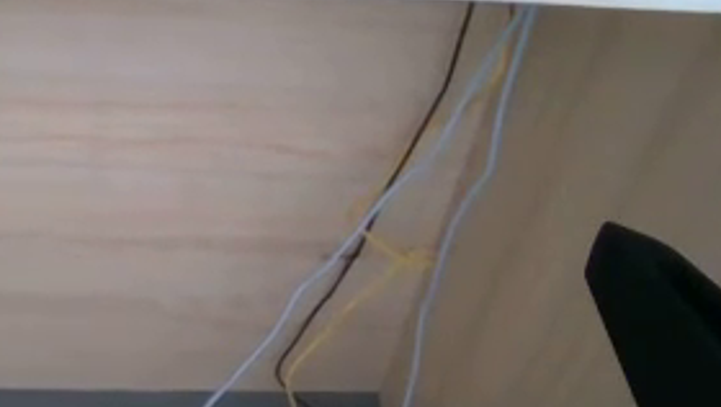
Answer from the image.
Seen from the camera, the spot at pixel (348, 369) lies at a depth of one hundred twenty-five centimetres.
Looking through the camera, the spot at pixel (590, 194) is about seventy-five centimetres away.
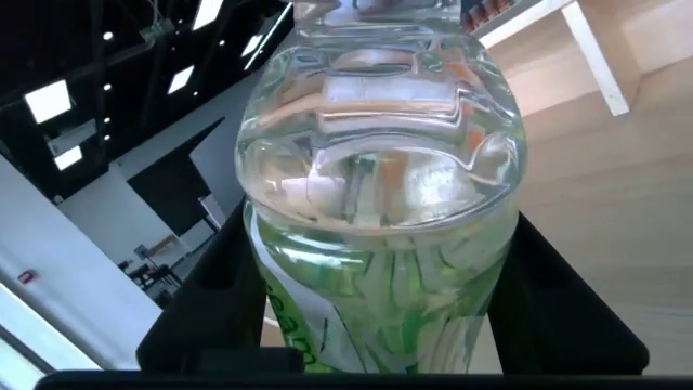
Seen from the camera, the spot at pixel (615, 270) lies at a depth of twenty-eight centimetres.
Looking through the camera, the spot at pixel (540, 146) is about fifty-two centimetres away.
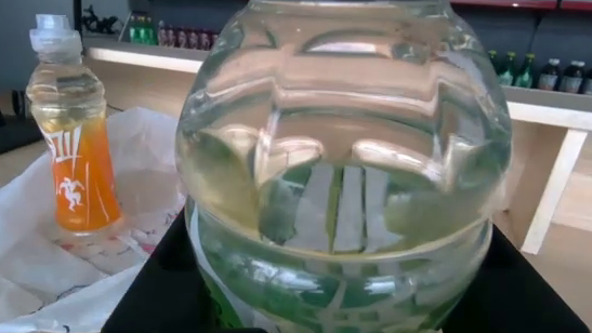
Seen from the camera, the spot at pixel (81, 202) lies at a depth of thirty-eight centimetres.
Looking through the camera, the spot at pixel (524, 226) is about forty-four centimetres away.
